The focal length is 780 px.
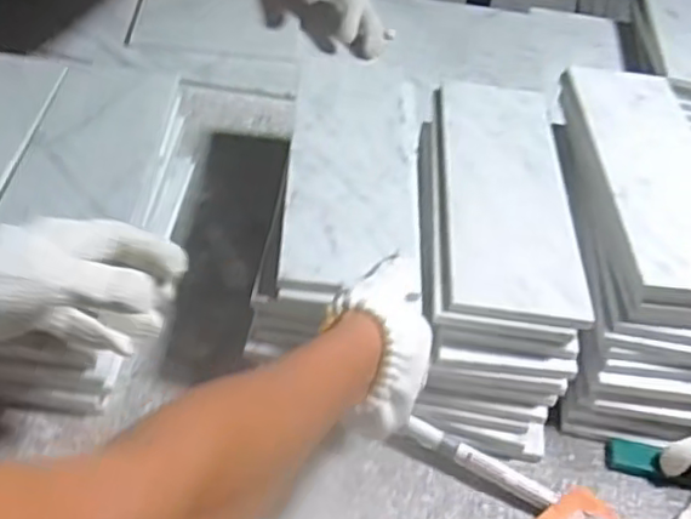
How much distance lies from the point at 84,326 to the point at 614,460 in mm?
407

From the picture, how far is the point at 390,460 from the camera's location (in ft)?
1.927

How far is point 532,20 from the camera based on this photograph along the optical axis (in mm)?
1121

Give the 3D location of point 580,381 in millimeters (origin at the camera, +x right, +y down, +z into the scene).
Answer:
(186, 97, 617)

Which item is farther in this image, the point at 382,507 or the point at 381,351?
the point at 382,507

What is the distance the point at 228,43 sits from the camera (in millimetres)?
942

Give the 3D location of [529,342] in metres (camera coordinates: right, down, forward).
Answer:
(0.134, 0.061, 0.568)

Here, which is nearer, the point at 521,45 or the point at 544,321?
the point at 544,321

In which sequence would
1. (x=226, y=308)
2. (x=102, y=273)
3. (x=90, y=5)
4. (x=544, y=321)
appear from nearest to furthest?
(x=102, y=273) → (x=544, y=321) → (x=226, y=308) → (x=90, y=5)

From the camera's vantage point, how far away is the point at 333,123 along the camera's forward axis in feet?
2.230

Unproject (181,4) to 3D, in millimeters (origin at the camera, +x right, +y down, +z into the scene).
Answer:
(-207, -322, 973)

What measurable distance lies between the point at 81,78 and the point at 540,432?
1.665ft

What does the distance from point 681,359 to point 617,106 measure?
0.256 metres

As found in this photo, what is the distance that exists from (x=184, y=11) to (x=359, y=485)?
0.655 m

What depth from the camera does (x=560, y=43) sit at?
1.074m

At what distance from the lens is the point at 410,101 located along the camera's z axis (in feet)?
2.364

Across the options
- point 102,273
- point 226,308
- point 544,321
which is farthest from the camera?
point 226,308

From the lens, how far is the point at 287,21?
100.4 centimetres

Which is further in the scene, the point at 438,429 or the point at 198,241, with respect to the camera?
the point at 198,241

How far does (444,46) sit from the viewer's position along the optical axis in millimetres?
1032

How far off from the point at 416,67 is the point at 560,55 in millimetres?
212

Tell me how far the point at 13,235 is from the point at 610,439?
18.29 inches

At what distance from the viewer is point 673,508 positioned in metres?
0.583
